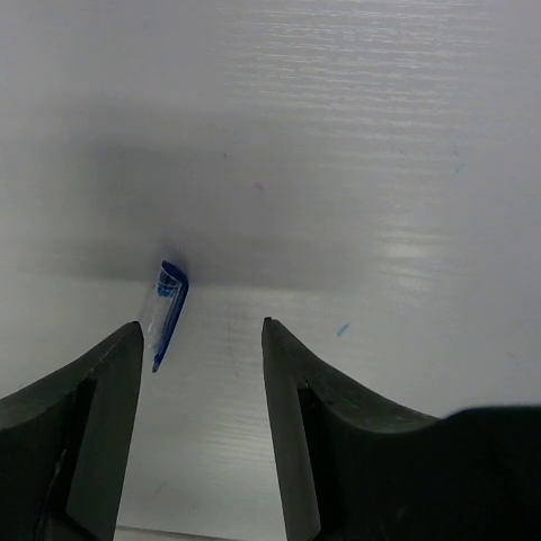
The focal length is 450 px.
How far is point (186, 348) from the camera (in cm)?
18.5
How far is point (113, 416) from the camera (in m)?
0.108
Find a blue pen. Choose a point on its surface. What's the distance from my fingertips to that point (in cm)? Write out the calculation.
Where the fingertips would meet: pixel (201, 331), depth ≈ 14.9 cm
Blue pen: pixel (166, 301), depth ≈ 17.4 cm
Ahead = object depth − fingertip depth = 17.4 − 14.9 = 2.5 cm
Right of the fingertips ≈ -1.5 cm
Down from the fingertips ≈ -0.8 cm
Straight-line distance = √(ahead² + right² + down²) = √(2.5² + (-1.5)² + (-0.8)²) = 3.0 cm
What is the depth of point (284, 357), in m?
0.107
